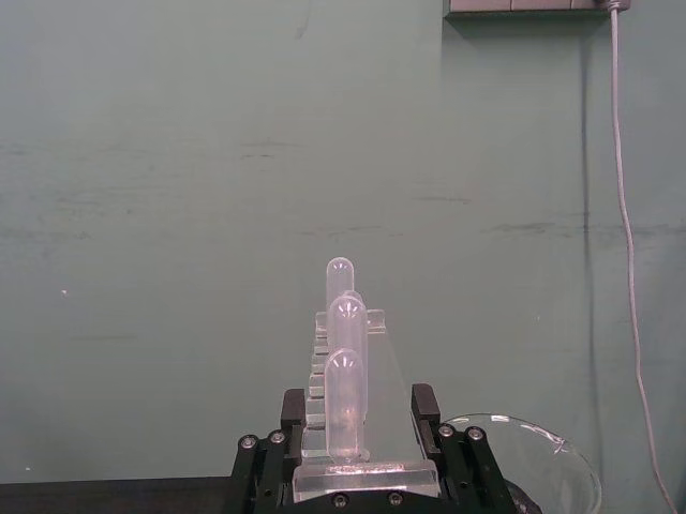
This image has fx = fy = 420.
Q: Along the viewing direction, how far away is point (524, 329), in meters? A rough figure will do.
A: 0.72 m
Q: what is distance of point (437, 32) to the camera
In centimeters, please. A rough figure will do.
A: 62 cm
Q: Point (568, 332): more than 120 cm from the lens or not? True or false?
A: false
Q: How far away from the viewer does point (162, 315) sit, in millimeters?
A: 721 mm
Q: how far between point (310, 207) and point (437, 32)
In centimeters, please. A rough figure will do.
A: 32 cm
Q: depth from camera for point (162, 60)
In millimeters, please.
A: 612 mm
